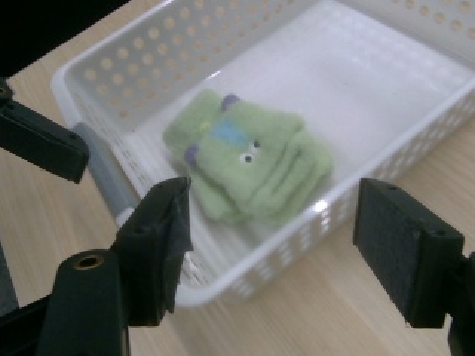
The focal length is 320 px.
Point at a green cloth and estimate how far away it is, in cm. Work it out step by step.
Pixel: (257, 162)
Opposite edges: (200, 201), (288, 113)
Size in the image = sqrt((288 - 200)^2 + (201 - 113)^2) = 124 px
Real size: about 8.4 cm
Distance = focal length * real size / size in the image = 320 * 8.4 / 124 = 21.7 cm
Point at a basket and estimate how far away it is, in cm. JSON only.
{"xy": [388, 68], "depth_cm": 27.2}
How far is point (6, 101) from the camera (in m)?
0.135
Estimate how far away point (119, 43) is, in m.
0.249
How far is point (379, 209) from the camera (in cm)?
8.7
